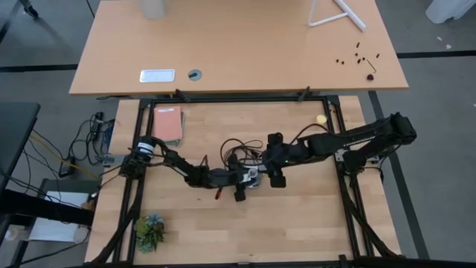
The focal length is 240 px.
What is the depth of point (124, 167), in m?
0.880
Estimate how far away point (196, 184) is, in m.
0.879
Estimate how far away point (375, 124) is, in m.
0.665
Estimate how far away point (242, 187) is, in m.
0.927
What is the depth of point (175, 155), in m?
0.746
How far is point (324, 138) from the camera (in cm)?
69.5
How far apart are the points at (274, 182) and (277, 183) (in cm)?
1.0
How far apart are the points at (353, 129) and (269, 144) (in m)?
0.273
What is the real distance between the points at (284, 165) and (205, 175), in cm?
29.4
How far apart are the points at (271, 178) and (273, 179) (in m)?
0.007
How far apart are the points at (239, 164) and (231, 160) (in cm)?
3.7
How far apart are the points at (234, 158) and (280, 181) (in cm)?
23.2
